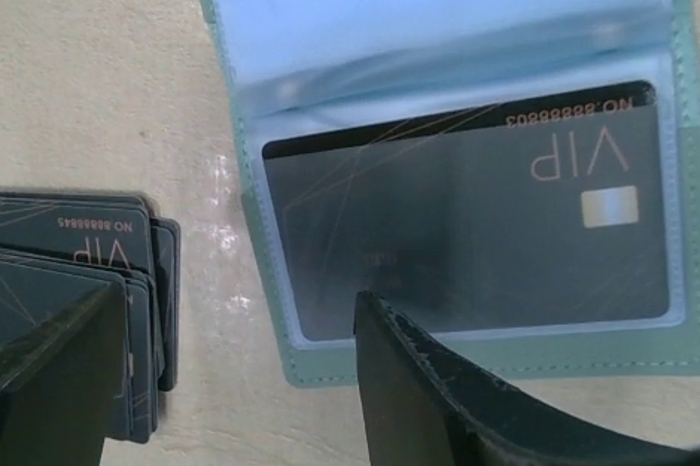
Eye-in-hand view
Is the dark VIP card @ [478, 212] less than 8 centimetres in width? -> yes
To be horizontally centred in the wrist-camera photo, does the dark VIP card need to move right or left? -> left
